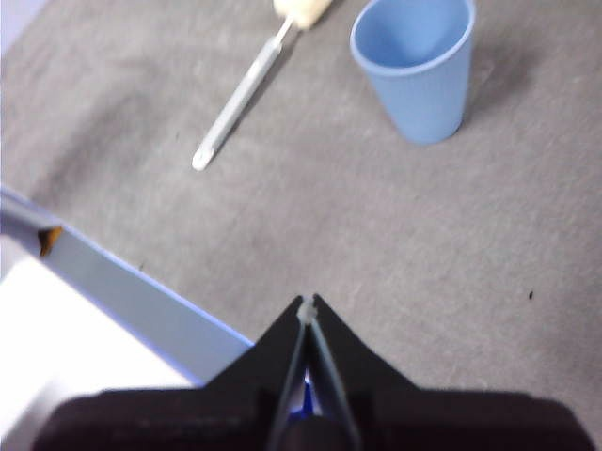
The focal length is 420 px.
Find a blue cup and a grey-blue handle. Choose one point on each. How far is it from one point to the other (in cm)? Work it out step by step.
Blue cup: at (410, 44), depth ≈ 33.4 cm
Grey-blue handle: at (224, 122), depth ≈ 45.6 cm
Gap across the image ≈ 17.3 cm
Depth gap = 45.6 - 33.4 = 12.2 cm
Distance = √(gap across the image² + depth gap²) = √(17.3² + 12.2²) = 21.2 cm
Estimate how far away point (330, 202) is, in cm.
38.2
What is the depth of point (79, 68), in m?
0.628
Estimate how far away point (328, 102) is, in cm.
42.9
